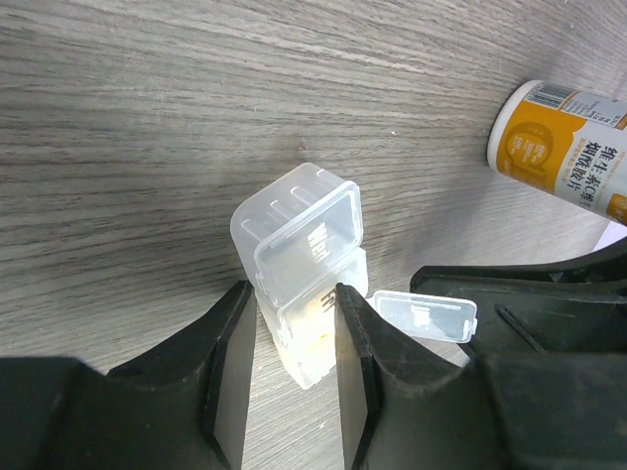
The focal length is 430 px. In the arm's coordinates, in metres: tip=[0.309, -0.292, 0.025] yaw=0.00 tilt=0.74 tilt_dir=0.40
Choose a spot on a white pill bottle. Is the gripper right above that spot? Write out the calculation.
White pill bottle: pixel (619, 156)
Going straight down, the gripper lands at: (290, 291)
Error right in the picture ≈ 0.136 m
Error up in the picture ≈ 0.029 m
Picture right, in the arm's axes = (cos(yaw), sin(yaw)) = (cos(0.00), sin(0.00)) = (1.000, 0.000)
Picture up, in the arm's axes = (-sin(yaw), cos(yaw)) = (0.000, 1.000)
Move = error right * picture right + error up * picture up = 0.136 * (1.000, 0.000) + 0.029 * (0.000, 1.000) = (0.136, 0.029) m
Goal = tip + move = (0.309, -0.292) + (0.136, 0.029) = (0.445, -0.263) m
Distance to move = sqrt(0.136^2 + 0.029^2) = 0.139 m
Lined up (within 0.02 m)? 0.139 >= 0.02, so no
